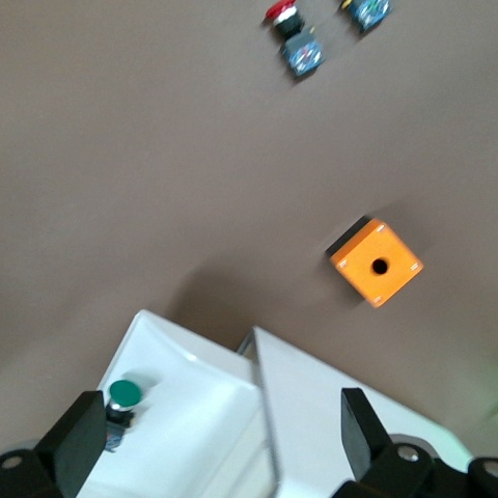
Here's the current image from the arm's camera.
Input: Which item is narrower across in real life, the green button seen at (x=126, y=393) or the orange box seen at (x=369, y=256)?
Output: the green button
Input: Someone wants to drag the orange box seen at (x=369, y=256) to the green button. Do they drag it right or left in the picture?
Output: left
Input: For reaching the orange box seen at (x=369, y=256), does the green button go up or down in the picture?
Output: up
